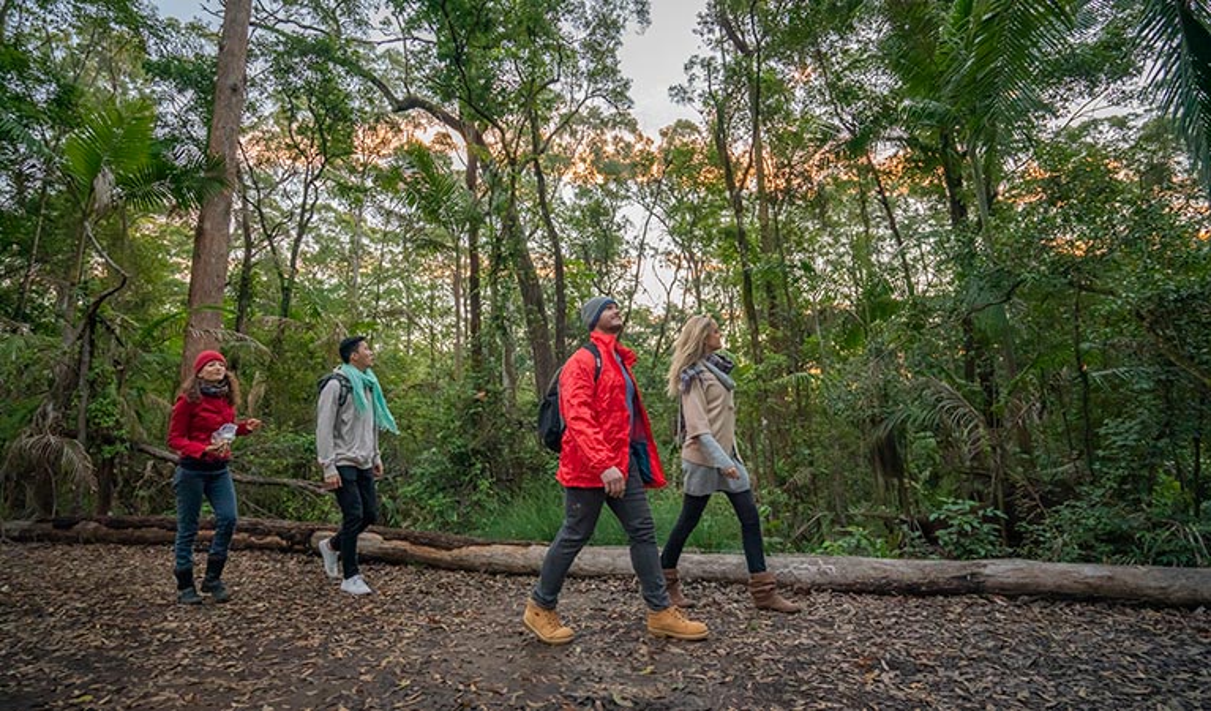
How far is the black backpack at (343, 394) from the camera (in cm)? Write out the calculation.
Edges: (319, 379), (350, 398)
Physical span: about 26.9 cm
Span in pixels = sqrt((350 - 319)^2 + (398 - 379)^2) = 36 px
Focal length: about 600 px
Depth = focal length * physical span / span in pixels = 600 * 26.9 / 36 = 448.3 cm
